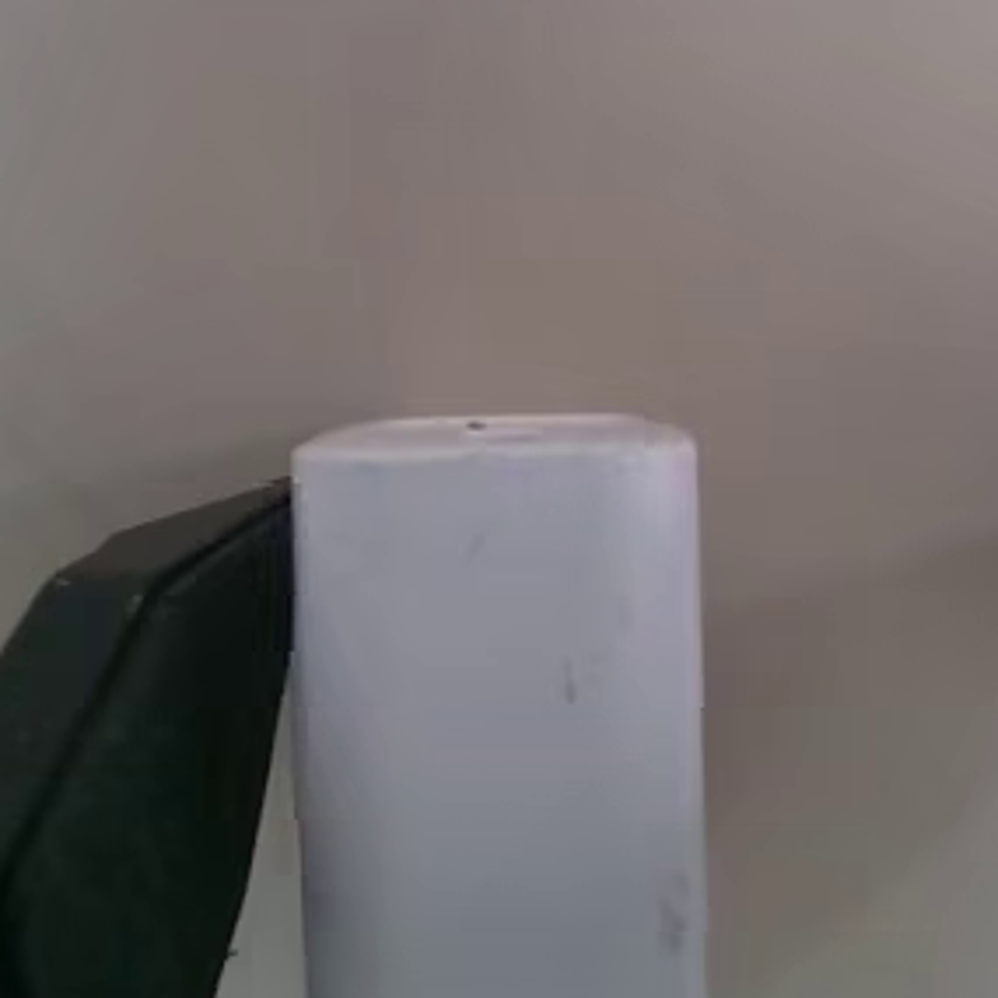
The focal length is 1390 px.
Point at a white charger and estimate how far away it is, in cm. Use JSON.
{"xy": [502, 814], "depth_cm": 7.9}
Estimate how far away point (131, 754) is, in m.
0.069
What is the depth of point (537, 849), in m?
0.079
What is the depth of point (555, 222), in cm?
10.7
